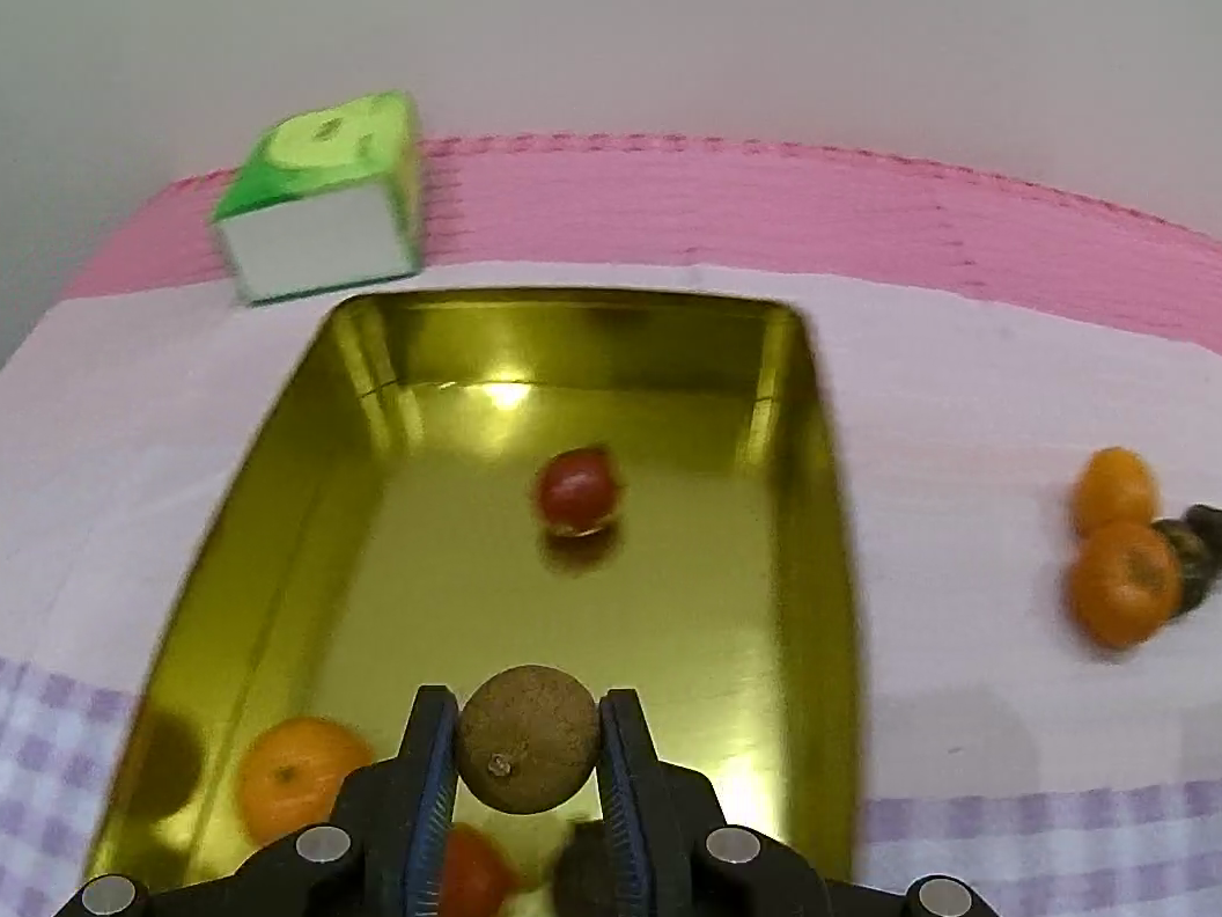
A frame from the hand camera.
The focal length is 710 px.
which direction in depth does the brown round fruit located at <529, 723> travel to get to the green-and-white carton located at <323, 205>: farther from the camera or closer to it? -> farther
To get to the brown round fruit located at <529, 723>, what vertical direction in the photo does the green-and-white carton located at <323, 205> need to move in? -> down
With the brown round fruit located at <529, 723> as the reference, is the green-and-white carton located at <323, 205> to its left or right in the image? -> left
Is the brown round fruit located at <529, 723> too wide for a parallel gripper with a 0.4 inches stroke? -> yes
